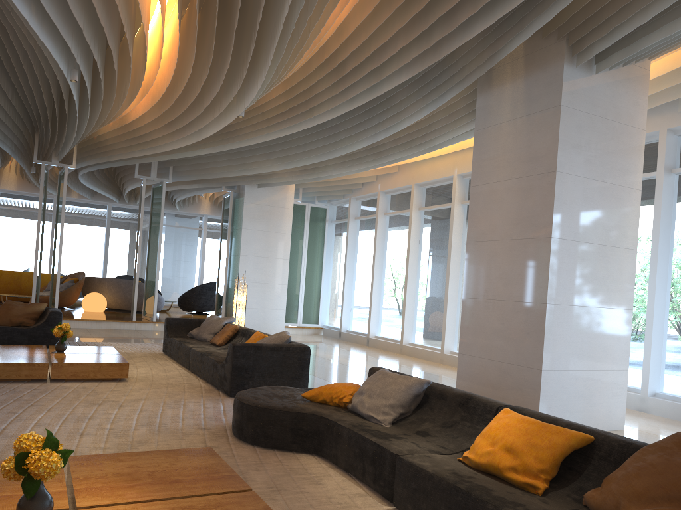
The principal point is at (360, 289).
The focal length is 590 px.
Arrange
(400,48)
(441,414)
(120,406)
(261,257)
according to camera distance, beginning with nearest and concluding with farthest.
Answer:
1. (441,414)
2. (120,406)
3. (400,48)
4. (261,257)

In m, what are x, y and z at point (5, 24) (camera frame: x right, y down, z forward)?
(-3.86, -2.87, 6.41)

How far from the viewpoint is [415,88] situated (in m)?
7.25

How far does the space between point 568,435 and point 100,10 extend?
5.80 m

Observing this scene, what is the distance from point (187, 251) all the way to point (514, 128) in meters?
16.7

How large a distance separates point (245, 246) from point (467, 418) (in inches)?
425

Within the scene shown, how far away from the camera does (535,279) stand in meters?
5.68

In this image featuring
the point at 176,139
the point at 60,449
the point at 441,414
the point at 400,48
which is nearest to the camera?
the point at 60,449

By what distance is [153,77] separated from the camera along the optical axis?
331 inches

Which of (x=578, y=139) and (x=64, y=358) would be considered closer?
(x=578, y=139)

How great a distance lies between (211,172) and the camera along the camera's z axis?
12.9 meters

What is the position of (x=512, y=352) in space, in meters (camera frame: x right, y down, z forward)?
(1.51, 0.64, 5.88)

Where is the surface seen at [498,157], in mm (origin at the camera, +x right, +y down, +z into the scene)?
(1456, -1399, 6244)

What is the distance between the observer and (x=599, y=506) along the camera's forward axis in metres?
2.64

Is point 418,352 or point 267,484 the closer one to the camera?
point 267,484

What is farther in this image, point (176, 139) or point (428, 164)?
point (428, 164)

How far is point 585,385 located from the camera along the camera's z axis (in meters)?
5.82

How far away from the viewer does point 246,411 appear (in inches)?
177

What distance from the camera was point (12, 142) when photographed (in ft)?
39.1

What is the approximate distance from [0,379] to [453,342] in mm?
7238

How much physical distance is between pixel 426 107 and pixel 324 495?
17.4 ft

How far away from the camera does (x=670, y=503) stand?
2400 mm

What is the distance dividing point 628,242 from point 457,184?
510 cm
